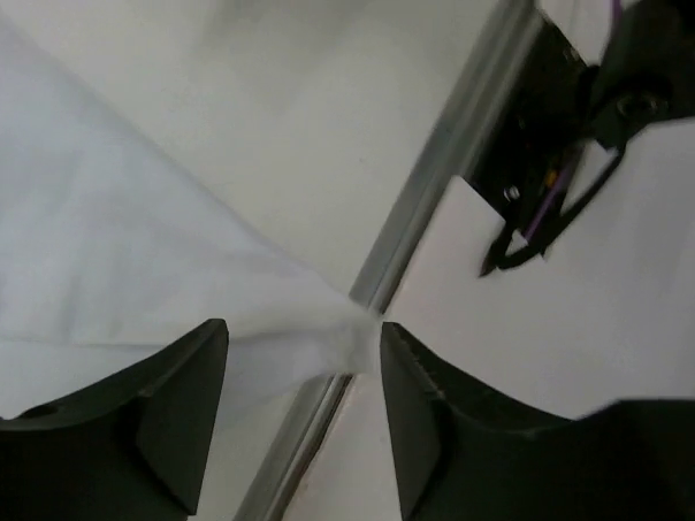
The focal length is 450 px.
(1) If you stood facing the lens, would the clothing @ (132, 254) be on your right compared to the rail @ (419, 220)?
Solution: yes
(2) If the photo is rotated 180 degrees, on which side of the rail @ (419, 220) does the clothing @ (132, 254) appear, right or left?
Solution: right
